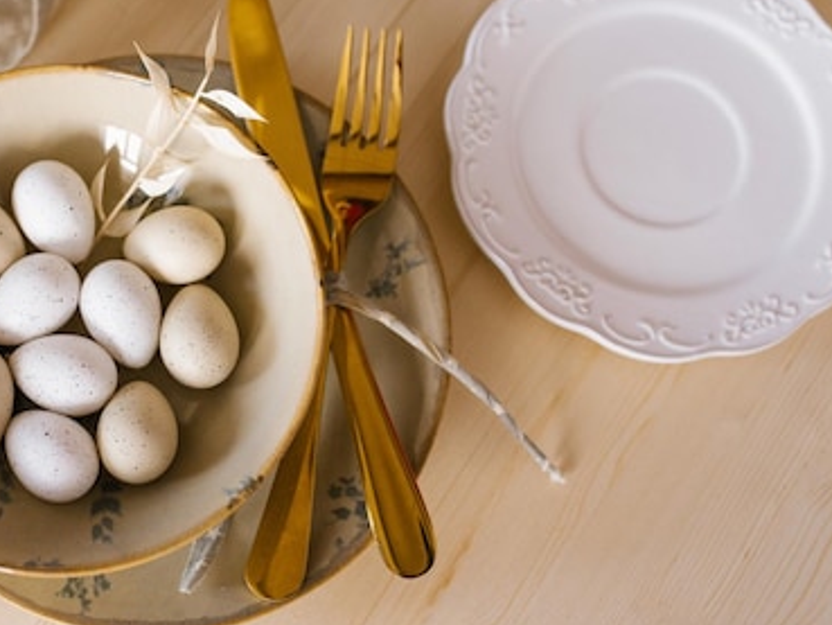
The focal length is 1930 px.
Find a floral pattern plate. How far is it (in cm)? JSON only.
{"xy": [339, 479], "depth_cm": 67.7}
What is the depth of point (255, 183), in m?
0.65
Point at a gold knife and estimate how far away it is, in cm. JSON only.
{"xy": [301, 174], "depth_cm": 69.5}
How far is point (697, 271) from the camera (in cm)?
71.4
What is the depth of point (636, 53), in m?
0.75
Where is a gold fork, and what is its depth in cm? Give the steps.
Position in the image: (348, 208)
Opposite edges: (348, 28), (393, 569)
Apparent size = √((393 − 348)² + (569 − 28)²) = 543 px
Real size ≈ 19.6 cm
Distance = focal length × real size / apparent size = 1930 × 19.6 / 543 = 69.7 cm
